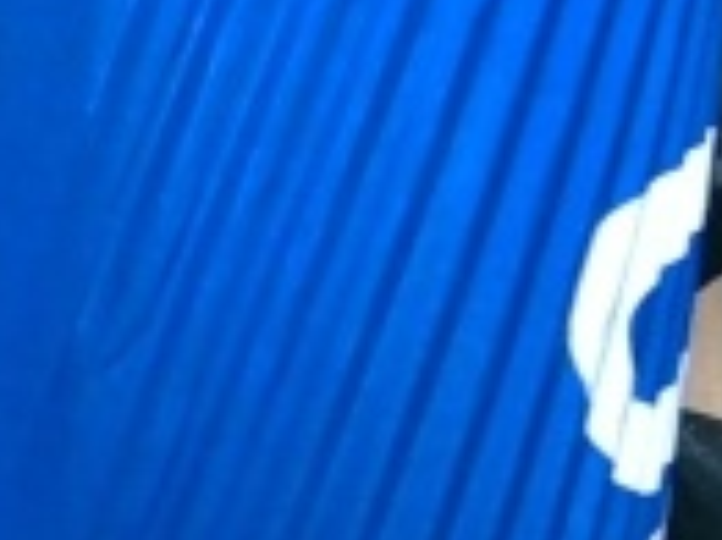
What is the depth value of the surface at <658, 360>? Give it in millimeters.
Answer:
About 67 millimeters
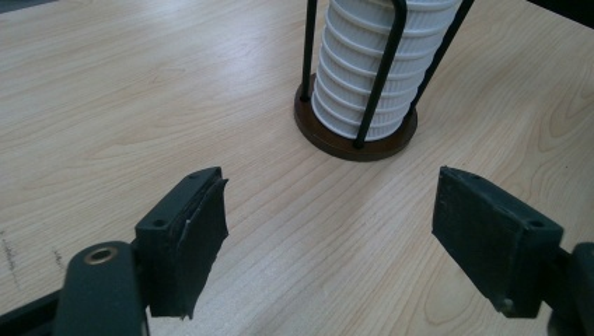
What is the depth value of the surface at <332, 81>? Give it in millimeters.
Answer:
About 213 millimeters
